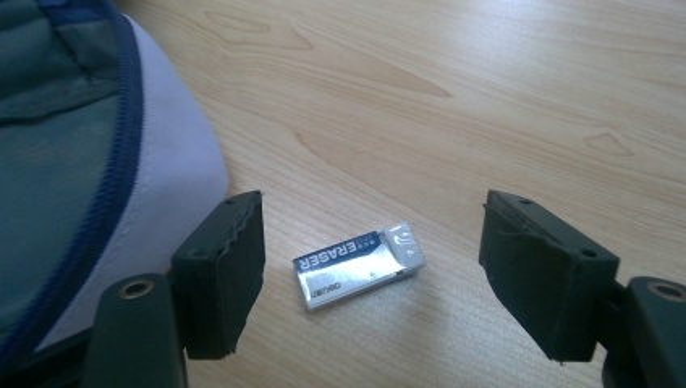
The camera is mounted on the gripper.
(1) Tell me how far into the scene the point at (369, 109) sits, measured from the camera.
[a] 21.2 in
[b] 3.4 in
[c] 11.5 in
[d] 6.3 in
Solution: d
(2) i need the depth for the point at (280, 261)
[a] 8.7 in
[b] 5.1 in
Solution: b
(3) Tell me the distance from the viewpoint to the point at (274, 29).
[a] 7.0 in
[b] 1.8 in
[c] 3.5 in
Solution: a
